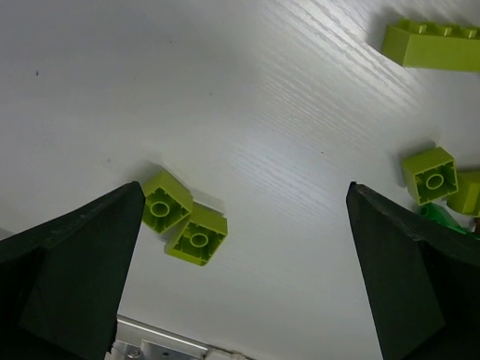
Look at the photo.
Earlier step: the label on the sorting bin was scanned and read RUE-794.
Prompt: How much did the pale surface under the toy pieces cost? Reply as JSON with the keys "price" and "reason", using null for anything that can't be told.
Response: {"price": null, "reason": "The photo does not show what the surface cost."}

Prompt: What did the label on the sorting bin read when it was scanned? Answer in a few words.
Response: RUE-794

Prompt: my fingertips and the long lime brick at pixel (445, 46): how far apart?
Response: about 14.8 centimetres

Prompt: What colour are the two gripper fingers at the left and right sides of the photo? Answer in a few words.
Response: Black

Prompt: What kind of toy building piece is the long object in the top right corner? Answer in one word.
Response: Brick

